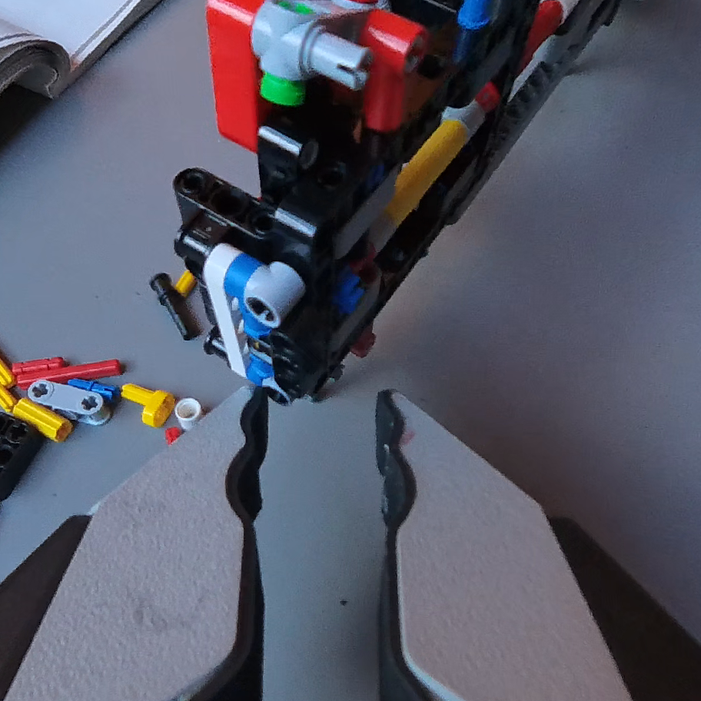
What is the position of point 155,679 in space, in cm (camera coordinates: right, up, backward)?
(-2.2, -3.7, -6.4)

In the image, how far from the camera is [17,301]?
0.208m

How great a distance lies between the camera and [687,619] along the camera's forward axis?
0.155 meters

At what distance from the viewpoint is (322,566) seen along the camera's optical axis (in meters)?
0.160

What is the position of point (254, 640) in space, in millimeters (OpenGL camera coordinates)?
(-12, -37, -72)

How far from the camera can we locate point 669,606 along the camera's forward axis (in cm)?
15.7

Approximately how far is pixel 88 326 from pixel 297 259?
125 mm

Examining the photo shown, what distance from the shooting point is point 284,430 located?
0.184m

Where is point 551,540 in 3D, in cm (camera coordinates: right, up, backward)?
(2.9, -2.8, -8.8)

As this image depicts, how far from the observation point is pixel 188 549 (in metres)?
0.083

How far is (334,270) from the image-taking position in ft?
0.377

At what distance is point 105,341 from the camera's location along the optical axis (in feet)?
0.657

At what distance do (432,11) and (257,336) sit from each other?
0.240ft

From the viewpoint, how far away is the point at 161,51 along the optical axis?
0.933ft

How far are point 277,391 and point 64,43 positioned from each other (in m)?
0.222
